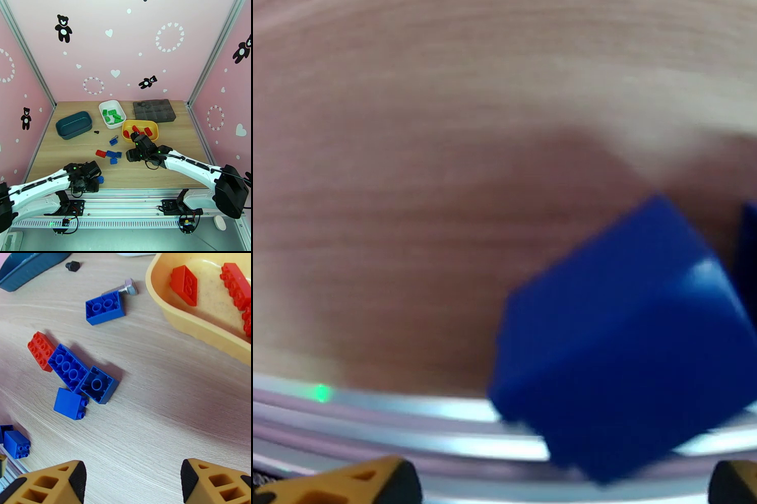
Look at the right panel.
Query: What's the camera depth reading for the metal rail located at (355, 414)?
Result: 12.3 cm
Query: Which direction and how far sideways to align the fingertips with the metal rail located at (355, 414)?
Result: 7.0 cm left
